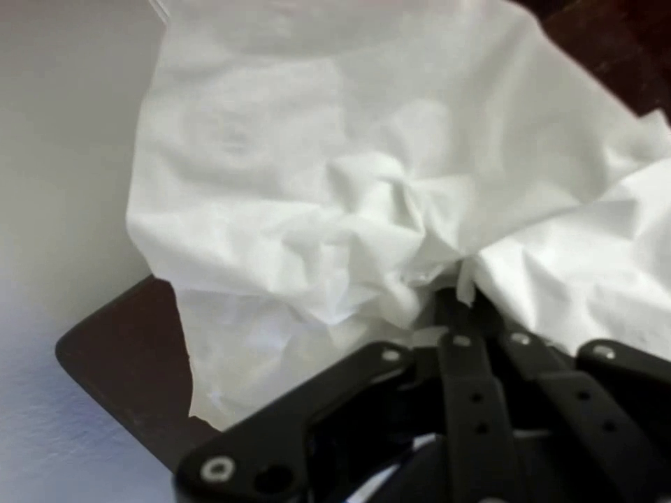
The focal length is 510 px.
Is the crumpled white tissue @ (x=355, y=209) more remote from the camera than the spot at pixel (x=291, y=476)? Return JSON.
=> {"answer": true}
